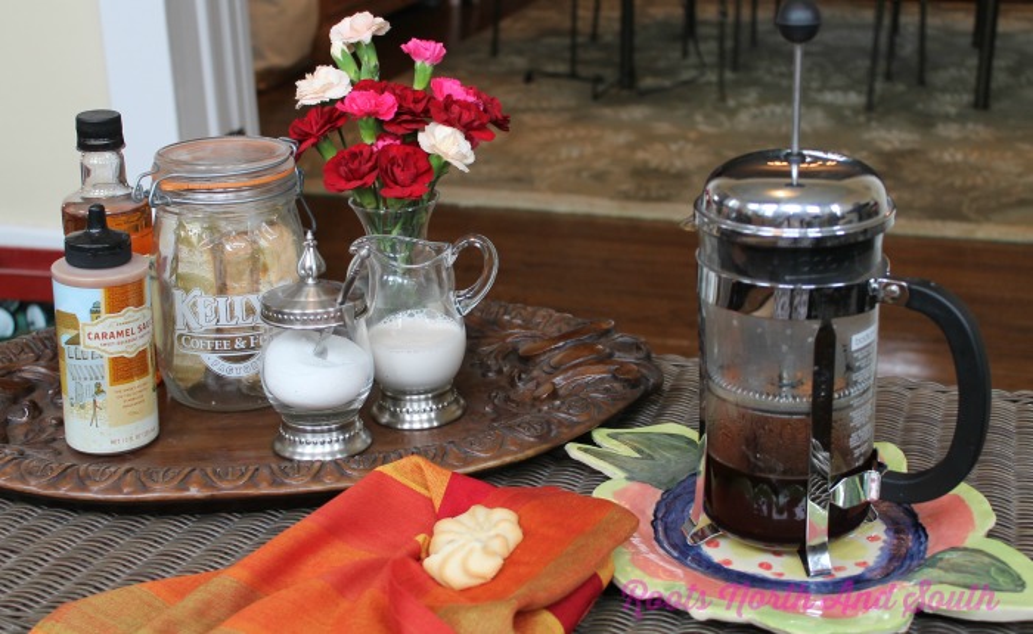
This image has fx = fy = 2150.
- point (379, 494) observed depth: 1.3 m
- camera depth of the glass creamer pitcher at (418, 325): 1.4 m
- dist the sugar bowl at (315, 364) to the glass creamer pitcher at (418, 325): 0.1 m
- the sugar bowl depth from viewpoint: 1.4 m
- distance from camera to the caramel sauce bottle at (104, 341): 1.4 m
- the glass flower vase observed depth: 1.4 m
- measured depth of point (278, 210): 1.5 m
